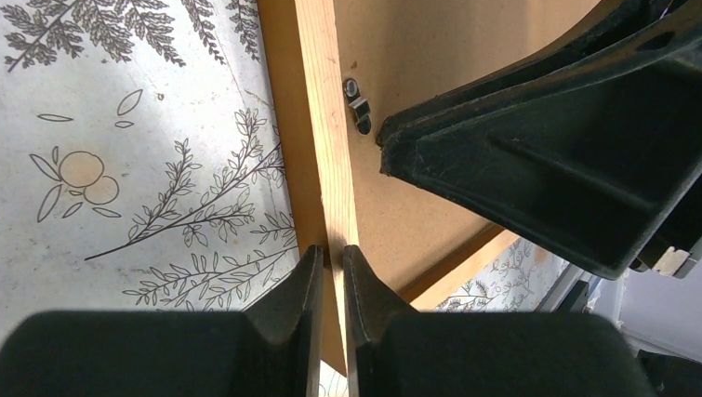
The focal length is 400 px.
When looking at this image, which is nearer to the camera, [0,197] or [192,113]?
[0,197]

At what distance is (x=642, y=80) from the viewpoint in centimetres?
11.1

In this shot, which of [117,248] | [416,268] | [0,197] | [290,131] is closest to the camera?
[0,197]

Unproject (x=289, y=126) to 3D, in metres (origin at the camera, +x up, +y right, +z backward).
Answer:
(0.025, -0.021, -0.137)

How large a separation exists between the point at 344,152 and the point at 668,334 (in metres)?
0.736

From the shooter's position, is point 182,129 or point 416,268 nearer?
point 182,129

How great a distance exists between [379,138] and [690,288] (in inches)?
26.18

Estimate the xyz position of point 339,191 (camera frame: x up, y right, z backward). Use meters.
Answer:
(0.003, -0.004, -0.142)

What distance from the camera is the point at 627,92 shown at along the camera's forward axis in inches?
4.42

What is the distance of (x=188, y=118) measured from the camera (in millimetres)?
120

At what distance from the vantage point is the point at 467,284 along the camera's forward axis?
27.1cm

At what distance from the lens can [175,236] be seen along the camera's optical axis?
0.409 ft

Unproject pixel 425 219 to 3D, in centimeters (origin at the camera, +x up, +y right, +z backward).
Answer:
(-1.1, 3.7, -20.1)

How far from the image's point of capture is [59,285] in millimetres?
105

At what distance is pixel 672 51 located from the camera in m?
0.101

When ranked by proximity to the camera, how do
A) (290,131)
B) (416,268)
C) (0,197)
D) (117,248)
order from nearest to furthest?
(0,197), (117,248), (290,131), (416,268)

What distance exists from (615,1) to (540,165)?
73mm

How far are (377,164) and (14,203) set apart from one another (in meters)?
0.120

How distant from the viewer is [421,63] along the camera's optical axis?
0.574 feet

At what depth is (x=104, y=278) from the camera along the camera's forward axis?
11.3 centimetres

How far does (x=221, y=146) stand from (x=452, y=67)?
11.8 cm

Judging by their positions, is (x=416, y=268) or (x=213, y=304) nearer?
(x=213, y=304)

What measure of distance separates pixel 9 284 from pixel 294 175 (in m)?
0.086
